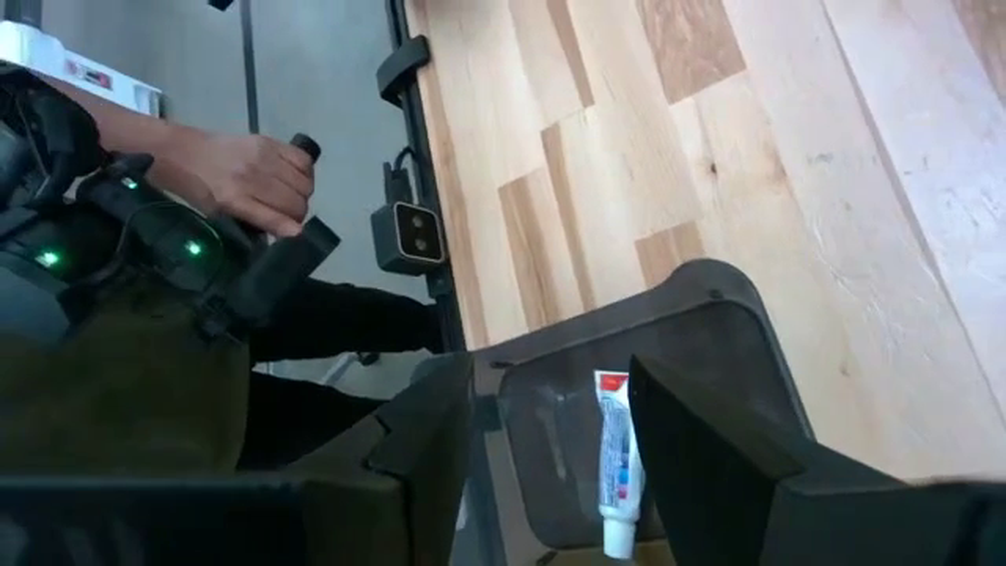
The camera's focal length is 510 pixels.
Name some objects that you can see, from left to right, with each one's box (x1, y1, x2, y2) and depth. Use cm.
dark plastic tray: [470, 259, 811, 564]; 34.1 cm
white toothpaste tube: [594, 371, 644, 560]; 28.6 cm

